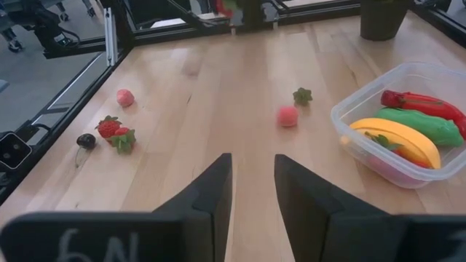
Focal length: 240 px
Which side of the green oblong veg needs a block so the pink fruit seen at (x=287, y=116) can't slide sideways into it, right or left, from the camera's view?
Answer: Left.
Picture this frame reflected across its horizontal center line. On which side of the green oblong veg, left or right, does the pink fruit seen at (x=287, y=116) land?
Answer: Left.
Was the camera aimed too far right to have the banana centred?
Answer: No.
Moving the banana the least distance sideways to touch a side border, which border, left or right, would it touch?
Answer: Right.
Does the left half of the photo contain more or less of the red pepper seen at (x=408, y=100) than the right half?
Answer: Less.
After rotating the image 180 degrees, would the banana be shown lower than the red pepper seen at (x=408, y=100)?
Answer: No.
